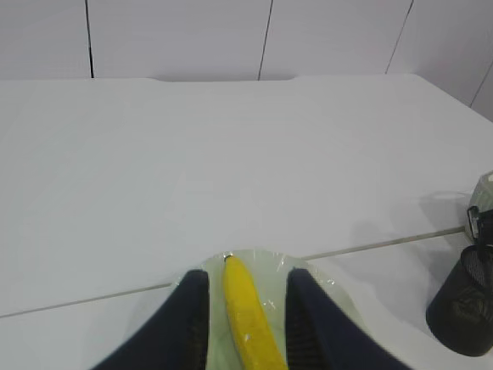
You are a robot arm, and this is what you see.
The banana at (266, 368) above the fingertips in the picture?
no
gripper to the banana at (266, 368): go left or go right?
right
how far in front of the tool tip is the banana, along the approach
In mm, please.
214
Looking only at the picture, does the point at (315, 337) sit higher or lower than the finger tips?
lower
